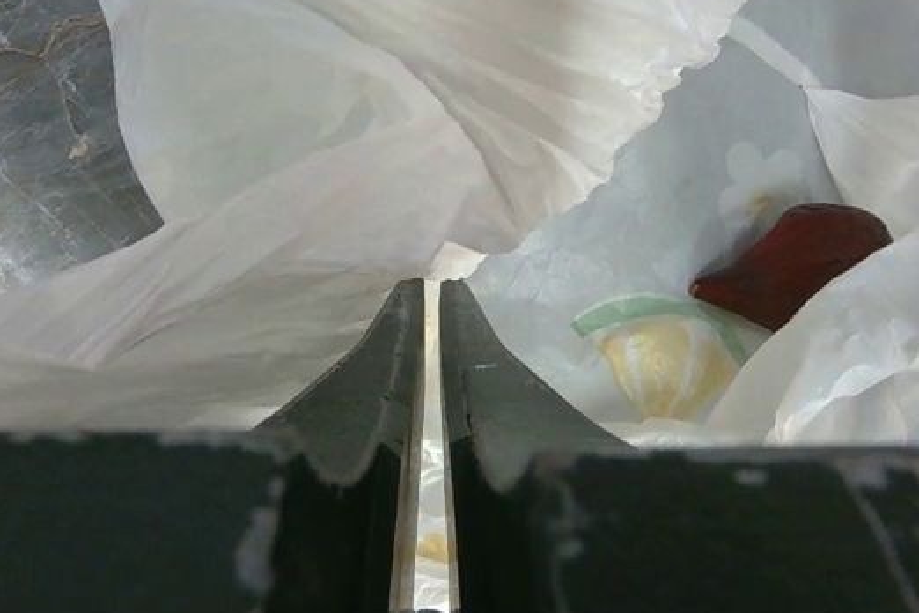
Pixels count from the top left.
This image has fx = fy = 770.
[request] If the robot picked up the plastic bag located at (477, 53), which horizontal direction would it need to carry it to reach the dark red fruit located at (826, 236)?
[reply] right
[request] The plastic bag located at (477, 53) is the target. Does the dark red fruit located at (826, 236) need to go farther from the camera or closer to it to reach it? Answer with one word.
[reply] closer
[request] On screen, relative to the plastic bag located at (477, 53), is the dark red fruit located at (826, 236) up or down?
[reply] down
